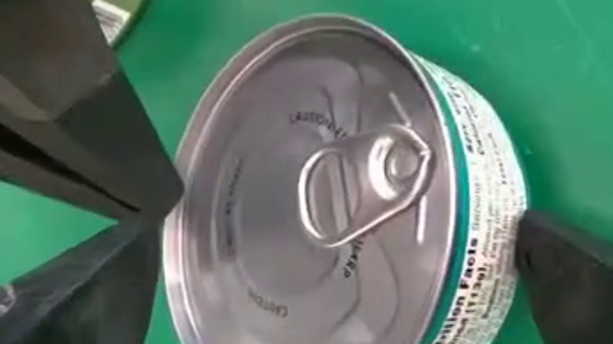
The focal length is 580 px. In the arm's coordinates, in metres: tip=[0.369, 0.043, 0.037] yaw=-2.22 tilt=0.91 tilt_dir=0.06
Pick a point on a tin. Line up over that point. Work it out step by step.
Tin: pixel (318, 218)
Where the gripper would land: (359, 240)
Error right in the picture ≈ -0.010 m
Error up in the picture ≈ 0.005 m
Picture right, in the arm's axes = (cos(yaw), sin(yaw)) = (cos(-2.22), sin(-2.22)) = (-0.605, -0.797)
Picture up, in the arm's axes = (-sin(yaw), cos(yaw)) = (0.797, -0.605)
Move = error right × picture right + error up × picture up = -0.010 × (-0.605, -0.797) + 0.005 × (0.797, -0.605) = (0.010, 0.005) m
Goal = tip + move = (0.369, 0.043) + (0.010, 0.005) = (0.379, 0.048) m
Distance to move = √(0.010² + 0.005²) = 0.011 m
Lined up already (within 0.02 m)? 0.011 < 0.02, so yes
